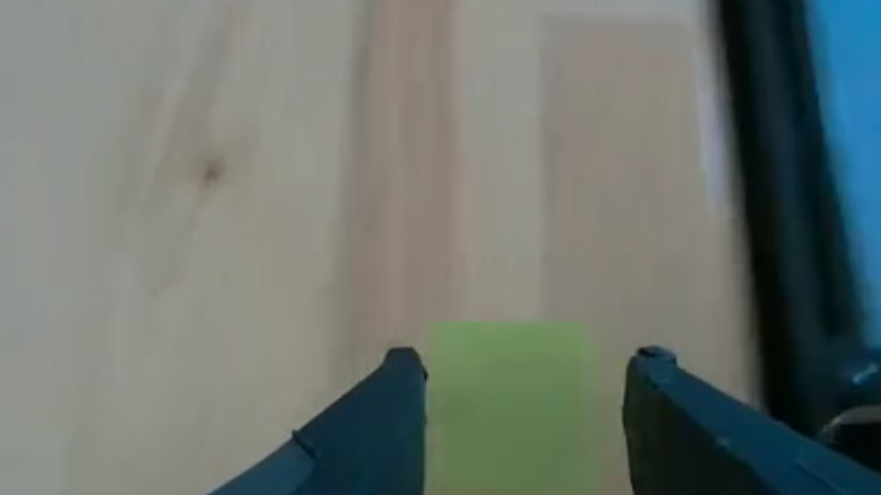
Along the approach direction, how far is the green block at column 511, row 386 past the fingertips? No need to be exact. 1 centimeter.
